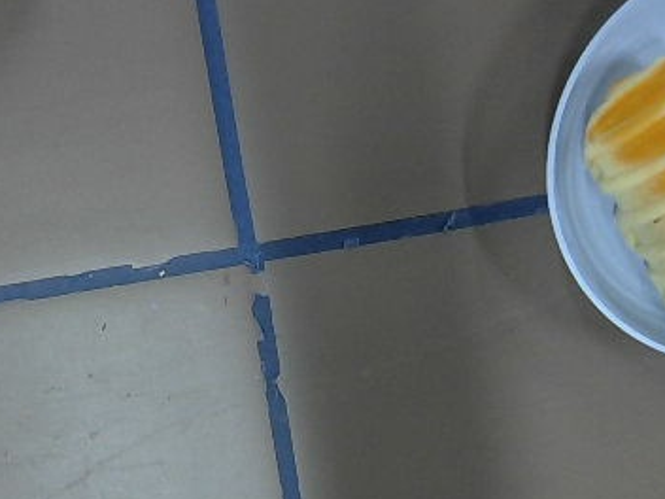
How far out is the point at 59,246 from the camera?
45.2 centimetres

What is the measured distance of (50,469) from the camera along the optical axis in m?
0.462

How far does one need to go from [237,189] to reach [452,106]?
0.117 m

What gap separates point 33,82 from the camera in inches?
17.49

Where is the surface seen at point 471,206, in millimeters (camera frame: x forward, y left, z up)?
(470, -71, 21)

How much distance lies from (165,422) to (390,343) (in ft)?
0.424

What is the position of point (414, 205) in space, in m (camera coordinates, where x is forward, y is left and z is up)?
(0.467, -0.042, 0.023)

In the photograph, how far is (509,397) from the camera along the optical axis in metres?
0.480

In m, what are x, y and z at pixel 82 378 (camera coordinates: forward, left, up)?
(0.459, 0.135, -0.070)

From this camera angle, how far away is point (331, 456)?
475mm

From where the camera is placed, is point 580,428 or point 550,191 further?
point 580,428

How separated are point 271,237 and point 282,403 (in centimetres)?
9.0

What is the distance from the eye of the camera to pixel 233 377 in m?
0.467

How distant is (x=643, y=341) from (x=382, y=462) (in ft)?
0.480

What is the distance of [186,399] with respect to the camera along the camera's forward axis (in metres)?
0.465

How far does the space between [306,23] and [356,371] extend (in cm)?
18.1

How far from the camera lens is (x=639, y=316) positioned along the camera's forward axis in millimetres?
468

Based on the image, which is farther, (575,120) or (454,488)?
(454,488)

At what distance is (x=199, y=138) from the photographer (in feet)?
1.490

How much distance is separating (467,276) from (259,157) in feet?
0.413
